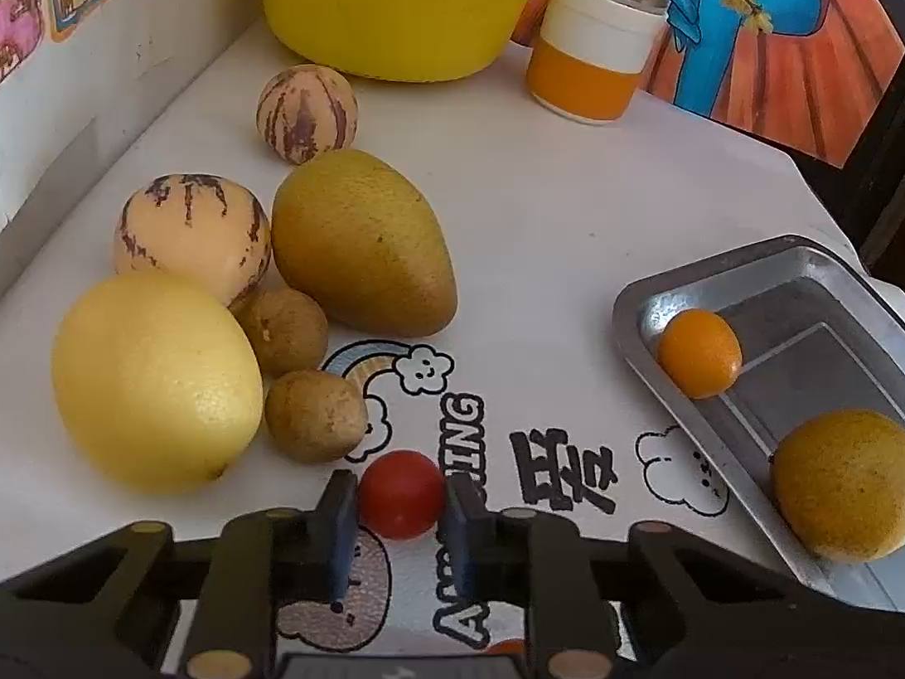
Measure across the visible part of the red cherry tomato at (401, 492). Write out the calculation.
Physical size ≈ 2.0 cm
Edges: (401, 450), (401, 540)
Apparent size = 540 - 450 = 90 px
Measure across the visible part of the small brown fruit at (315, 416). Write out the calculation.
Physical size ≈ 2.6 cm
Edges: (311, 370), (320, 462)
Apparent size = sqrt((320 - 311)^2 + (462 - 370)^2) = 92 px
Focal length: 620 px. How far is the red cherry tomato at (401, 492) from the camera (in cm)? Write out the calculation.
Depth = focal length * physical size / apparent size = 620 * 2.0 / 90 = 13.8 cm
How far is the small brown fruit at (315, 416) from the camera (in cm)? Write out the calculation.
Depth = focal length * physical size / apparent size = 620 * 2.6 / 92 = 17.5 cm
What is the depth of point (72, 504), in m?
0.145
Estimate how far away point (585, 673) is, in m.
0.058
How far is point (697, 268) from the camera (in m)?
0.263
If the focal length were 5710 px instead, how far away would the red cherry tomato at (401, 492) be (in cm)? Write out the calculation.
Depth = focal length * physical size / apparent size = 5710 * 2.0 / 90 = 126.9 cm
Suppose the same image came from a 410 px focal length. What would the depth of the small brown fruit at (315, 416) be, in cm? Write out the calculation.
Depth = focal length * physical size / apparent size = 410 * 2.6 / 92 = 11.6 cm
